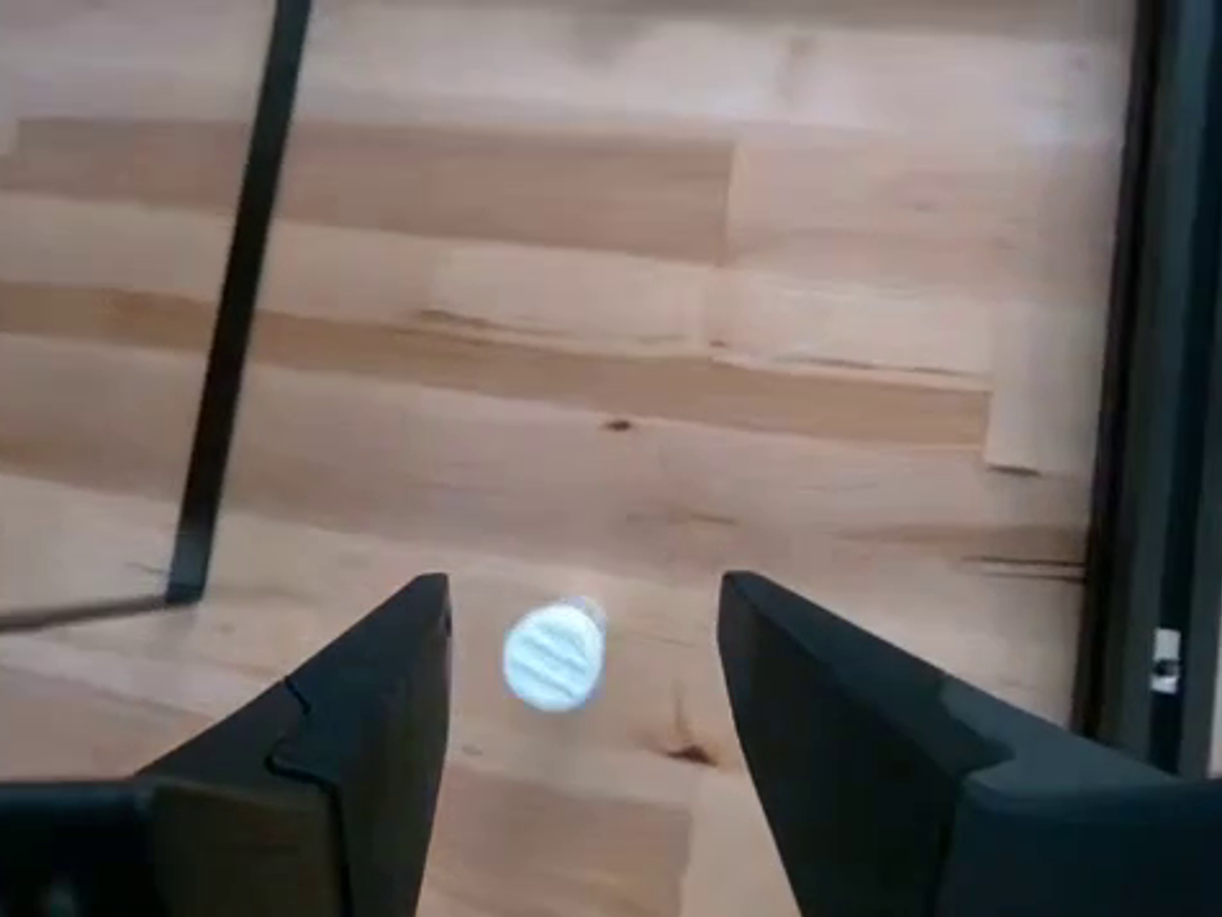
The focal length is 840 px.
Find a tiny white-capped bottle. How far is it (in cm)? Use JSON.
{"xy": [555, 658], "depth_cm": 22.6}
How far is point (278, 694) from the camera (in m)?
0.07
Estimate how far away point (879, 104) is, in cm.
23.6
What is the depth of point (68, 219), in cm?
26.5
